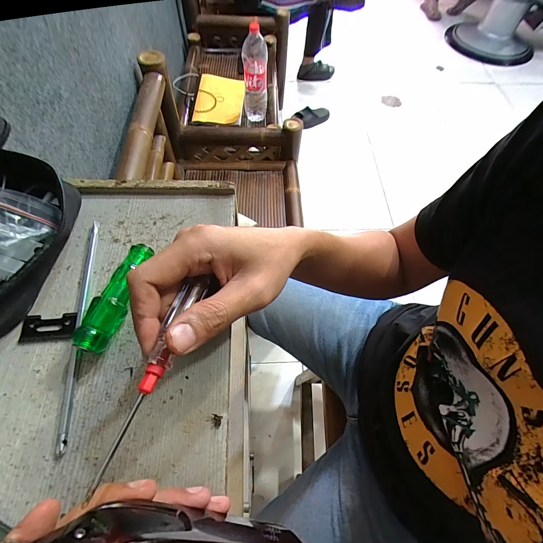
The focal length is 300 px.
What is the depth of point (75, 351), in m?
0.240
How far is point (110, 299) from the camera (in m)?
0.233
